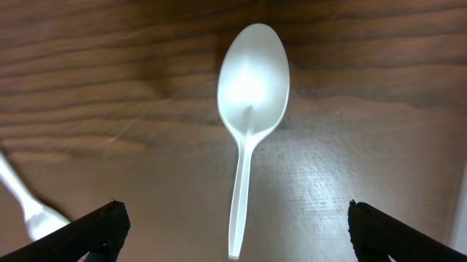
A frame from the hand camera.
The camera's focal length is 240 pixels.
> If the hand keeps moving straight where it points, how far until the fingertips are level with the white handle at 242,177, in cm? Reply in plain English.
The axial distance from the jaws to the white handle at 242,177 is 5.7 cm.
> What's the depth to the spoon at 255,76, in cm? Reply in plain English.
Measured from the camera, the spoon at 255,76 is 12.4 cm away.
> Would lining up on the spoon at 255,76 mean heading right? Return a boolean.
true
> Could you work out how far sideways the hand has to go to line up with the white handle at 242,177, in cm? Reply in plain English.
The lateral move that lines the hand up with the white handle at 242,177 is 0.6 cm right.
